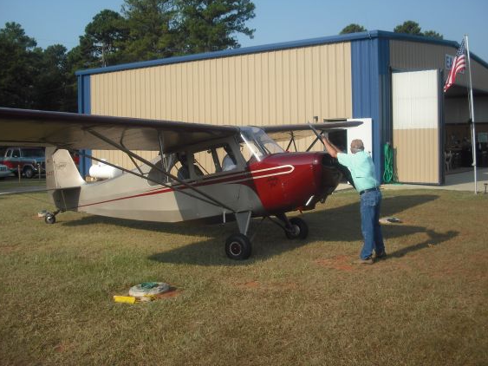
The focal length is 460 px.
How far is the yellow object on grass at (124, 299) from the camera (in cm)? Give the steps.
Endpoints: (113, 298), (136, 300)
True size ≈ 27.7 cm
Size in the image = √((136 − 113)² + (300 − 298)²) = 23 px
Distance = focal length × true size ÷ size in the image = 460 × 27.7 ÷ 23 = 554.0 cm
